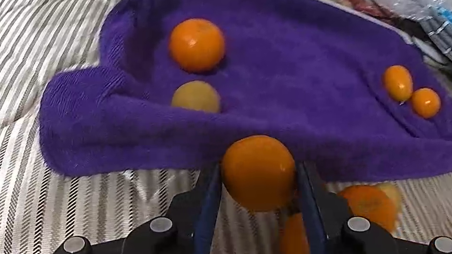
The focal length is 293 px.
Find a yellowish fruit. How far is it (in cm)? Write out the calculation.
Pixel: (196, 96)
Edges: (174, 92), (220, 99)
Span in pixels = √((220 - 174)² + (99 - 92)²) = 47 px
Real span ≈ 2.7 cm
Distance = focal length · real span / span in pixels = 293 · 2.7 / 47 = 16.8 cm
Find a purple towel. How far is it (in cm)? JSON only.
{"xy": [288, 69], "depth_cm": 25.6}
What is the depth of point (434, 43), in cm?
45.0
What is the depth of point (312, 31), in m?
0.330
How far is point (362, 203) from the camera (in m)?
0.145
